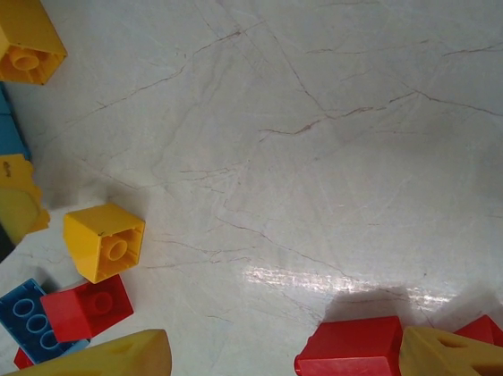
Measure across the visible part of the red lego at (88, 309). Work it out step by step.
True span ≈ 3.1 cm
Edge pixels: (81, 285), (96, 335)
Apparent span = sqrt((96 - 81)^2 + (335 - 285)^2) = 52 px
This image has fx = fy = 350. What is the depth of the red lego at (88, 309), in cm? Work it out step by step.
Distance from the camera = focal length * true span / apparent span = 350 * 3.1 / 52 = 20.9 cm
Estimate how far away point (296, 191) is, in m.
0.16
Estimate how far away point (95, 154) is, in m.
0.22
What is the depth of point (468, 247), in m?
0.14
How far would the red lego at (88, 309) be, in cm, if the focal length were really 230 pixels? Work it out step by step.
Distance from the camera = focal length * true span / apparent span = 230 * 3.1 / 52 = 13.7 cm
